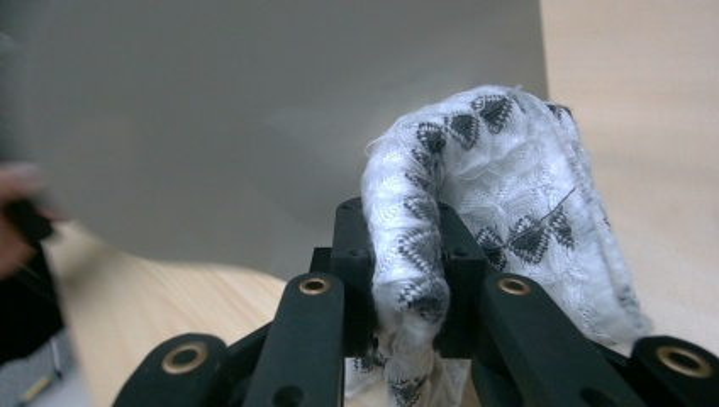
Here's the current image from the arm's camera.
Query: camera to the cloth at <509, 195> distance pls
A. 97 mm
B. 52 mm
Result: A.
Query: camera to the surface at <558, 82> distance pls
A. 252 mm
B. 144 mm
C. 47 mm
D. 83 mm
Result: A.
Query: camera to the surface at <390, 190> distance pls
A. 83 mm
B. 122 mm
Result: A.
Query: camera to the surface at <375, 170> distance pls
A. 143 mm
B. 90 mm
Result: B.
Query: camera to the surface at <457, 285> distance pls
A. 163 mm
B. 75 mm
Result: B.
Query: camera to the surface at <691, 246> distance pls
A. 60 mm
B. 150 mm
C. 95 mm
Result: B.
